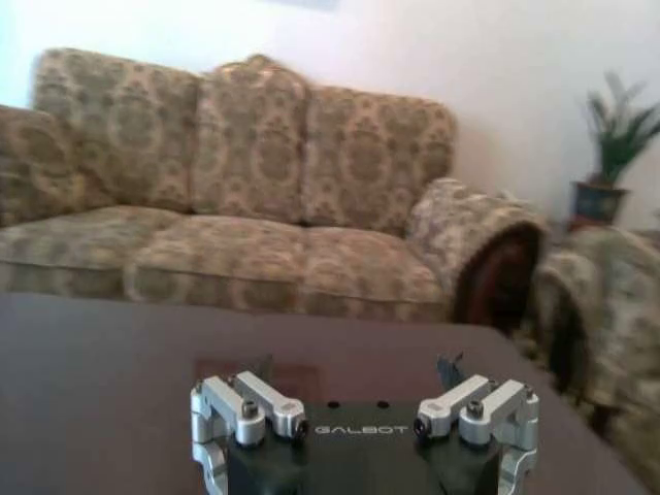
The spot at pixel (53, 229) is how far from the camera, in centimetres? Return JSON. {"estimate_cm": 118.1}
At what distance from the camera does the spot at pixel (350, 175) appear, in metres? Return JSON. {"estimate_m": 1.661}
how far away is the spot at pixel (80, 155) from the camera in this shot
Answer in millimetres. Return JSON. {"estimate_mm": 1542}
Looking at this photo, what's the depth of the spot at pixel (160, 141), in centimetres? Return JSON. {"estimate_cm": 160.7}
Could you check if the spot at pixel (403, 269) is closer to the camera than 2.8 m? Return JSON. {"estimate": true}
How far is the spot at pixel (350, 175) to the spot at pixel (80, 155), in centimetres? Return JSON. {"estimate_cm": 125.8}
